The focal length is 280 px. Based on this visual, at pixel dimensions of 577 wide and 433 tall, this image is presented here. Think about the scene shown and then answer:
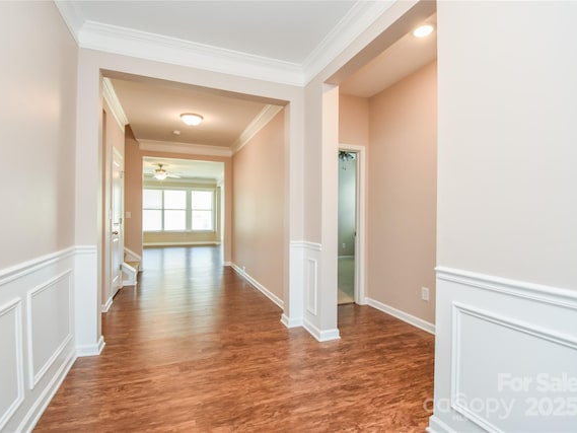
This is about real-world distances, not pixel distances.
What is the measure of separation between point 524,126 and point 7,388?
257 cm

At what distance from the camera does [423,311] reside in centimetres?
302

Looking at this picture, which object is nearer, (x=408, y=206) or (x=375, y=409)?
(x=375, y=409)

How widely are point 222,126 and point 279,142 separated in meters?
1.52

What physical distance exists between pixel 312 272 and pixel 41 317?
213 centimetres

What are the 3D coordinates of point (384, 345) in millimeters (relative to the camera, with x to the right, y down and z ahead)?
(864, 1160, 2604)

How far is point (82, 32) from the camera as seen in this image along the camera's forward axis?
2.22 meters

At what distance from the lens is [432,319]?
2.90 m

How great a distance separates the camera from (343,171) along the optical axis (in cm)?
663

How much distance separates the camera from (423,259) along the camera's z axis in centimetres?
303

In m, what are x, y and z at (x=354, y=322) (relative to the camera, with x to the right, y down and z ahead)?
(0.72, 1.17, 3.16)

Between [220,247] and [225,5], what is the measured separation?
9082 mm

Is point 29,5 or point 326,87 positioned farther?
point 326,87

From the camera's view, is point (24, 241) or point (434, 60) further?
point (434, 60)

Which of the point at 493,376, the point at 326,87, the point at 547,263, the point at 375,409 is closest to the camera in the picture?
the point at 547,263

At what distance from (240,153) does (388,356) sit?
4587 millimetres

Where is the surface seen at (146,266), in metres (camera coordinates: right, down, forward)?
(-3.28, 1.15, 6.46)

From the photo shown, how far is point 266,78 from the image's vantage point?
9.42ft

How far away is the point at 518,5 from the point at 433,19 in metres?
1.19

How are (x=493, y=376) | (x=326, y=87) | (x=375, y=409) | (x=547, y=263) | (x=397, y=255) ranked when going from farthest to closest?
(x=397, y=255) > (x=326, y=87) > (x=375, y=409) > (x=493, y=376) > (x=547, y=263)

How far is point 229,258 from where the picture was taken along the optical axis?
6651 mm

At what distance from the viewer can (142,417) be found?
1608mm

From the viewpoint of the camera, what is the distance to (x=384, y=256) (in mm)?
3536
